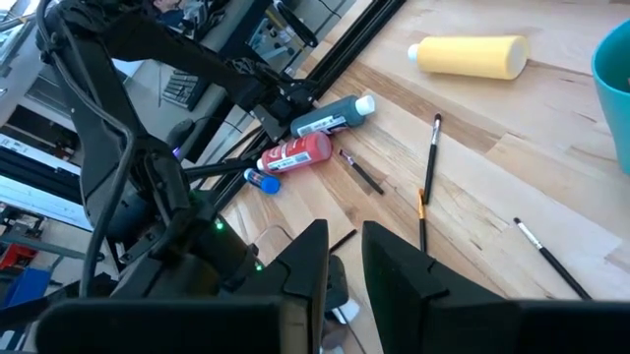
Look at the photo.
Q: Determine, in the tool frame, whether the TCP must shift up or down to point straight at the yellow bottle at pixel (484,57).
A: Up
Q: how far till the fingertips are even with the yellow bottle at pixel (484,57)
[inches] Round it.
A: About 13 in
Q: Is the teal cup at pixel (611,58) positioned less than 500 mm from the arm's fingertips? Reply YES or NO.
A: YES
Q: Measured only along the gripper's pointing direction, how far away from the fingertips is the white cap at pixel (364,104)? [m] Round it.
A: About 0.43 m
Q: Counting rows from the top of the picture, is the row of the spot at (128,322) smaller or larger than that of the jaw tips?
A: Larger
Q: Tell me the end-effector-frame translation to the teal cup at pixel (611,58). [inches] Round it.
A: 8 in right, 2 in up, 6 in forward
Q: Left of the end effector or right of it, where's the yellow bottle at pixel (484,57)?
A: Right
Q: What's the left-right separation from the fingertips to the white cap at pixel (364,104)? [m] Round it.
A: 0.07 m right
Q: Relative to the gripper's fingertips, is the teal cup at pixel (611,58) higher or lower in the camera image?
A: Higher
